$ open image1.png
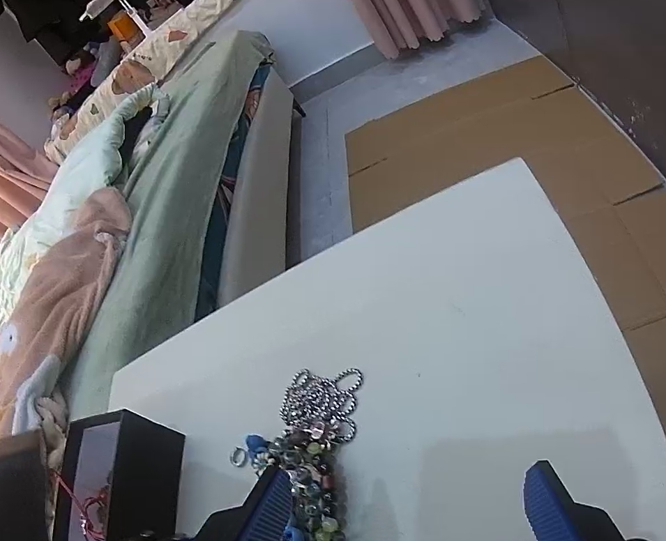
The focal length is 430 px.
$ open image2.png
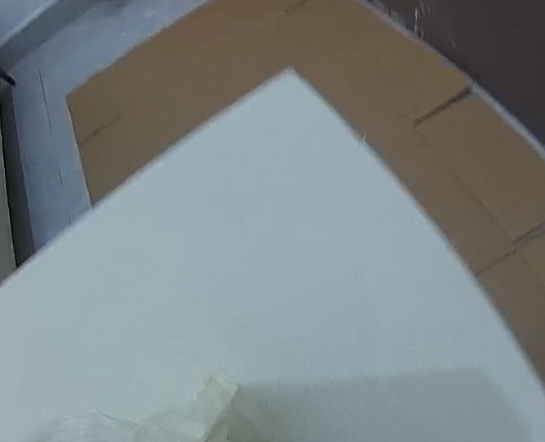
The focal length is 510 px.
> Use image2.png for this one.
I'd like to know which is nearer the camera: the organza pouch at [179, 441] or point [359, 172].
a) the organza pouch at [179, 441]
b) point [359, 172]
a) the organza pouch at [179, 441]
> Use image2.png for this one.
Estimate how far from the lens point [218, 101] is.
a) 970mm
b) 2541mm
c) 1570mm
a) 970mm
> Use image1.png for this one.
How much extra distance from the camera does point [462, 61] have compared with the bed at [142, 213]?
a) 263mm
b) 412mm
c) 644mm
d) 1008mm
c) 644mm
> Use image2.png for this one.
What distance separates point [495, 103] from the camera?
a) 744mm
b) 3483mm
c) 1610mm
a) 744mm
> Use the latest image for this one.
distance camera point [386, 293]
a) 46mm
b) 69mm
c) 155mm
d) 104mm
c) 155mm
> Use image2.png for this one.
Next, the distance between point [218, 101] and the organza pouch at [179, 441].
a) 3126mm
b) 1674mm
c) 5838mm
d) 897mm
d) 897mm
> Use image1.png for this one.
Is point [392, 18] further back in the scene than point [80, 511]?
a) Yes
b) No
a) Yes
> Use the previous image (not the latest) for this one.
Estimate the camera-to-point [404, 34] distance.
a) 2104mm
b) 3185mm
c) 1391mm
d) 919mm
c) 1391mm
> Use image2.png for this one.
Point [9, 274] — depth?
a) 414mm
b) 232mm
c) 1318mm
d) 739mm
d) 739mm
